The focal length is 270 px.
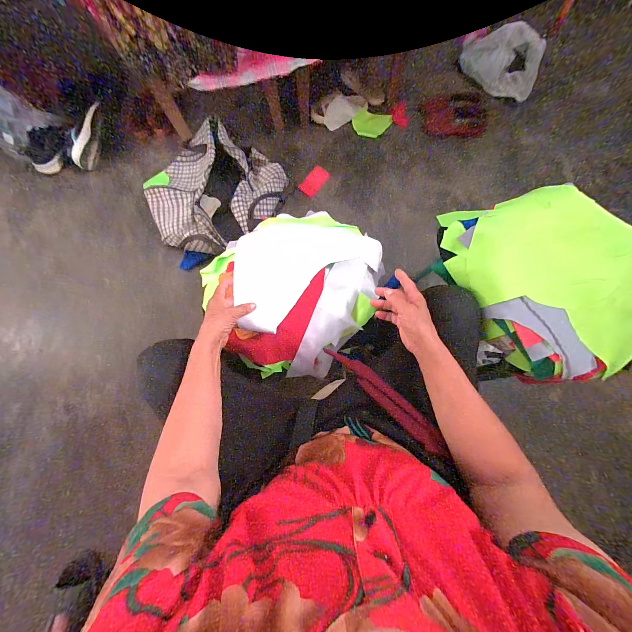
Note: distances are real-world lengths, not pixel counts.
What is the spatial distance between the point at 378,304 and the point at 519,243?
0.270 metres

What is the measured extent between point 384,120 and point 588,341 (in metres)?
1.079

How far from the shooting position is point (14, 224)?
1.076 m

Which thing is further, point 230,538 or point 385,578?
point 230,538

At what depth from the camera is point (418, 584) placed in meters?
0.181

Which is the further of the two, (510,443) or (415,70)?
(415,70)

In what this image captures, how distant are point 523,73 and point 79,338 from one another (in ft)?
6.705

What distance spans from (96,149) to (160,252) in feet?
1.632

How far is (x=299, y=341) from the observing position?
1.878 feet

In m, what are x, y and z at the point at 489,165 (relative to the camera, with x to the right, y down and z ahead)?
(0.666, -0.575, 1.026)

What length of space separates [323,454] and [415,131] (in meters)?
1.229

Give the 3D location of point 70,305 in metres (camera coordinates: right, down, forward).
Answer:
(-0.907, -0.040, 0.991)

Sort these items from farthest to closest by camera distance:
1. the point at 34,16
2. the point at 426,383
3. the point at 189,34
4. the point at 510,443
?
the point at 34,16
the point at 189,34
the point at 426,383
the point at 510,443

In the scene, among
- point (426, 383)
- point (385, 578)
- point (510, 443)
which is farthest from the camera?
point (426, 383)

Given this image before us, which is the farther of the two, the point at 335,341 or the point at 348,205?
the point at 348,205

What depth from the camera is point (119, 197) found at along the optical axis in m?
1.137

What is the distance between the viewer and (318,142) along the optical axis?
1.103 meters

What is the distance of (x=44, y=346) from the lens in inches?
37.71

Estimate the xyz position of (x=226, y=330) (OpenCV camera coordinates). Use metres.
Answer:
(-0.161, 0.027, 0.480)

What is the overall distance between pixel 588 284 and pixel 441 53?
113.4cm

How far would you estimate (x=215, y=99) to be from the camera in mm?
909

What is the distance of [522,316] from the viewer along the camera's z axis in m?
0.446

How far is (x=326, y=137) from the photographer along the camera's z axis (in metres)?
1.108
